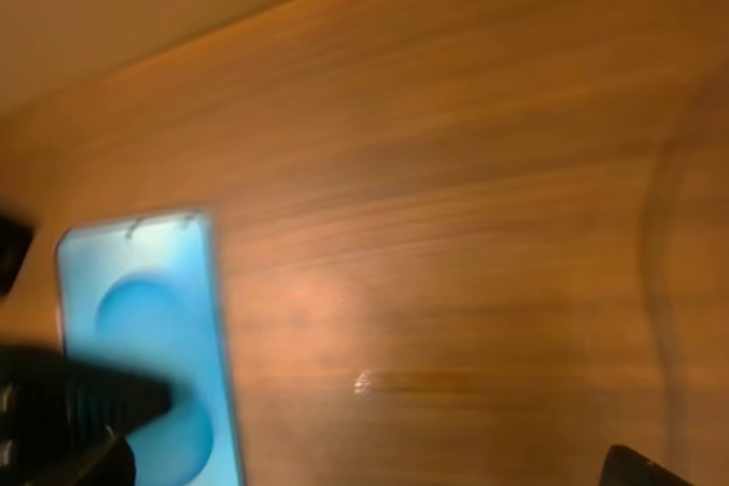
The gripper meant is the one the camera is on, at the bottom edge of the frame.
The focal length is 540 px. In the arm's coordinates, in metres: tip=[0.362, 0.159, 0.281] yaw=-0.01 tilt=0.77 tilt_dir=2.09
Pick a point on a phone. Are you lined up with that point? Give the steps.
Phone: at (135, 265)
Spot straight below the gripper: (563, 415)
Gap right in the image ≈ -0.162 m
Gap up in the image ≈ 0.070 m
Image right, in the arm's axes = (cos(yaw), sin(yaw)) = (cos(-0.01), sin(-0.01)) = (1.000, -0.010)
Image up, in the arm's axes = (-sin(yaw), cos(yaw)) = (0.010, 1.000)
Move = gap right × image right + gap up × image up = -0.162 × (1.000, -0.010) + 0.070 × (0.010, 1.000) = (-0.161, 0.072) m
Target = tip + move = (0.362, 0.159) + (-0.161, 0.072) = (0.201, 0.231) m
Distance to move = √((-0.161)² + 0.072²) = 0.176 m
Lined up (within 0.02 m)? 0.176 ≥ 0.02, so no
